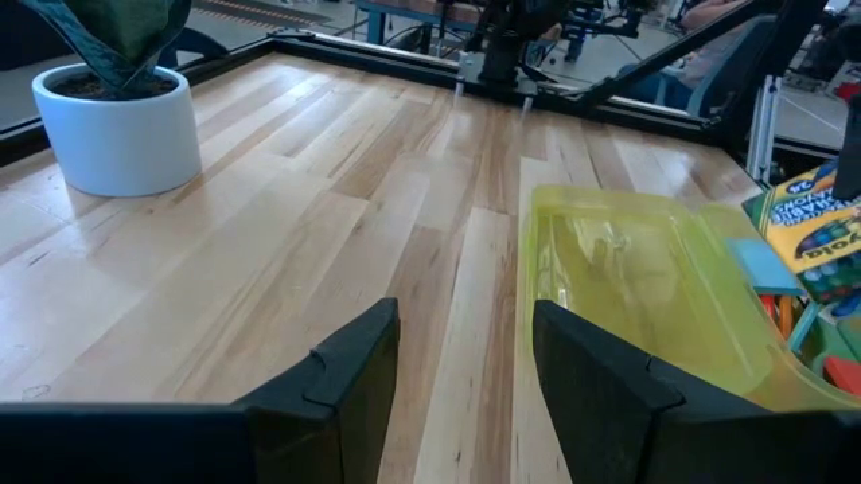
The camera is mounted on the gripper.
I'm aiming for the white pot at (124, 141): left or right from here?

That's left.

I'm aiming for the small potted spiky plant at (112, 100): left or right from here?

That's left.

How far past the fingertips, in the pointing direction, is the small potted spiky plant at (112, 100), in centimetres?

22.3 centimetres along the approach axis.

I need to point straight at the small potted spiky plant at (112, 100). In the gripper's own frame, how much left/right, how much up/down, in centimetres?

Shift 23.7 centimetres left and 4.8 centimetres up.

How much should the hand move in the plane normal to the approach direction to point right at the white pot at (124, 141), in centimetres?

Shift 23.0 centimetres left and 2.0 centimetres up.

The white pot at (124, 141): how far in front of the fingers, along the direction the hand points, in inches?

Looks like 8.5 inches.

